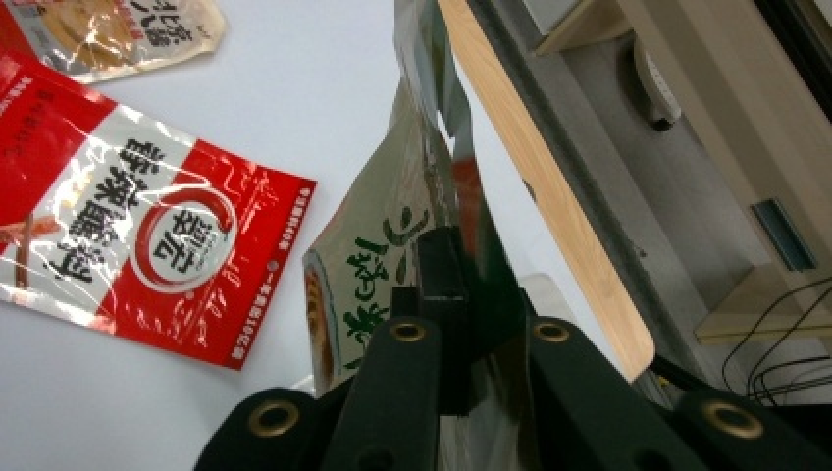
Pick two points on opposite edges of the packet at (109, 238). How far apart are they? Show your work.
True size ≈ 15.3 cm
Edges: (76, 322), (157, 122)
Apparent size = √((157 - 76)² + (322 - 122)²) = 216 px
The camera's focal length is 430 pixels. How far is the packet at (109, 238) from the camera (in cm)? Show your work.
Depth = focal length · true size / apparent size = 430 · 15.3 / 216 = 30.5 cm
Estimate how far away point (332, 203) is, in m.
0.372
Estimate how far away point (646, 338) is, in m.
0.512
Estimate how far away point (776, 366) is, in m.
1.368
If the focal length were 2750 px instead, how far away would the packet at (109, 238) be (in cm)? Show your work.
Depth = focal length · true size / apparent size = 2750 · 15.3 / 216 = 194.8 cm
